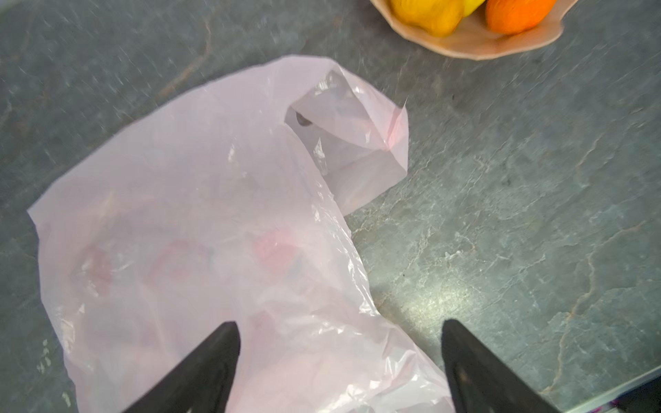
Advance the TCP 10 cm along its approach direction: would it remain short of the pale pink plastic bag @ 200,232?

Yes

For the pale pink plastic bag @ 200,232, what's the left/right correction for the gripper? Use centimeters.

Something like 15.5 cm to the left.

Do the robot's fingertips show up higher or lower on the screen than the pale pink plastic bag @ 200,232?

The robot's fingertips are lower in the photo.

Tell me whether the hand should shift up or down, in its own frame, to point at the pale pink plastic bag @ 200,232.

It's down in the gripper's frame.

